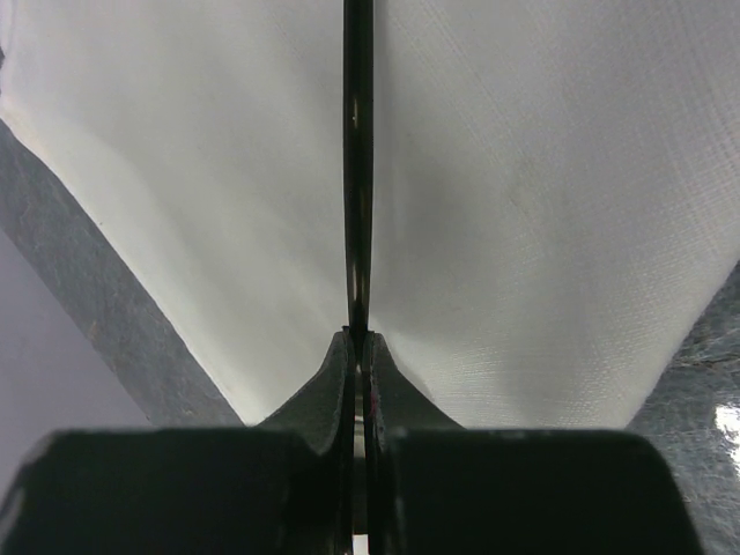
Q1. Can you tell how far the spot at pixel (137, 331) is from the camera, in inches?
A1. About 13.4 in.

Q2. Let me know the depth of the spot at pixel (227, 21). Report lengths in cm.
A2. It's roughly 13.3 cm from the lens.

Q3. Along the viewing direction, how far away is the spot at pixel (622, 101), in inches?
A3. About 3.4 in from the camera.

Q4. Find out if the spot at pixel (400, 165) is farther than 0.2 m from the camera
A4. No

